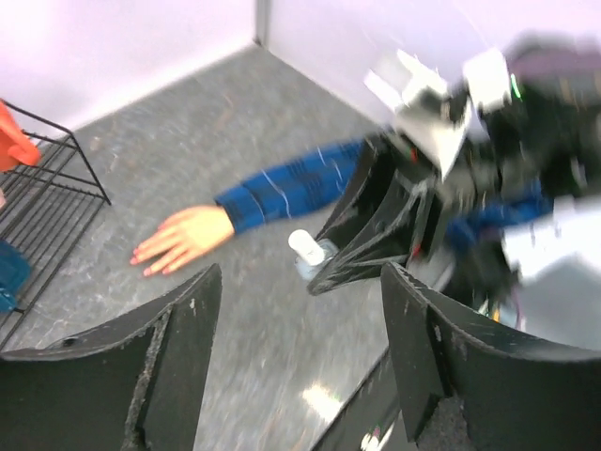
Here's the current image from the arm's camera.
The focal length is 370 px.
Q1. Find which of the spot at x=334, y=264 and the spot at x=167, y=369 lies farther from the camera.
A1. The spot at x=334, y=264 is more distant.

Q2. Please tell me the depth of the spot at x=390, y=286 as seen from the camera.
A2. 134 millimeters from the camera.

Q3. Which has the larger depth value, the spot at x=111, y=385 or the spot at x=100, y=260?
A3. The spot at x=100, y=260 is farther.

